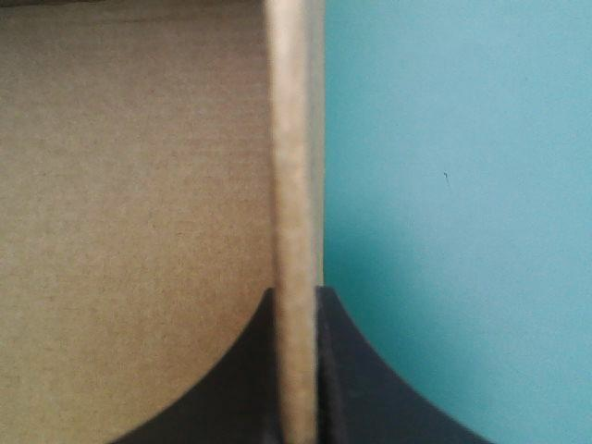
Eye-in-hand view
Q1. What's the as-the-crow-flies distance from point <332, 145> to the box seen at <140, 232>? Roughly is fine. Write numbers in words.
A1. nine inches

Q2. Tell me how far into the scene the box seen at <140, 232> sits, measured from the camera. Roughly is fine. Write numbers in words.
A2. six inches

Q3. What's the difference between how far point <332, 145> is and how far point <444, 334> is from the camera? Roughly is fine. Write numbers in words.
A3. two inches

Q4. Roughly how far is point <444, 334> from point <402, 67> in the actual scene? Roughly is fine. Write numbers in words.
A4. eight inches

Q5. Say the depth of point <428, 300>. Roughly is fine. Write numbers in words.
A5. twelve inches

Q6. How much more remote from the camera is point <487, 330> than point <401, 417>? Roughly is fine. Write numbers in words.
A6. nine inches

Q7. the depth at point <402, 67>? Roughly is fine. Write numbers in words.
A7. fourteen inches

